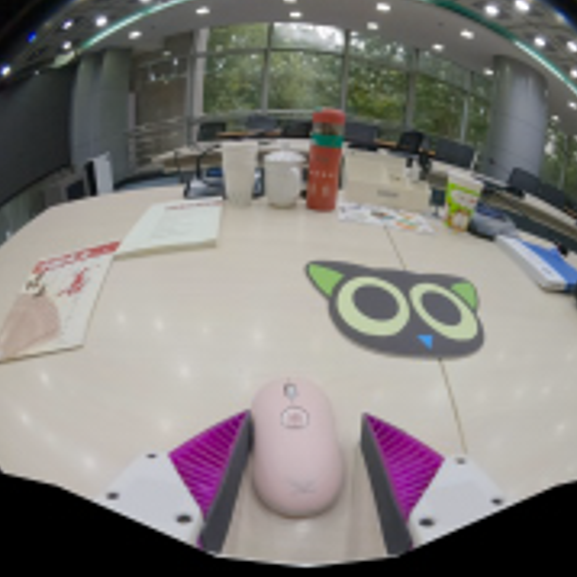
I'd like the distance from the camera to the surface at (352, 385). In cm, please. Its depth is about 22.5cm.
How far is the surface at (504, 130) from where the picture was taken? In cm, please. Estimated at 262.6cm.
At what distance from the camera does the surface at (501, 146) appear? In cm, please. It's about 281.3cm away.
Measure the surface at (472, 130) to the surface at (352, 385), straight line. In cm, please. 626.0cm or so.
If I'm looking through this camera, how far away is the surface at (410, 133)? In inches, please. Its depth is about 96.3in.
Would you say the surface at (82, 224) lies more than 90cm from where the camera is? No
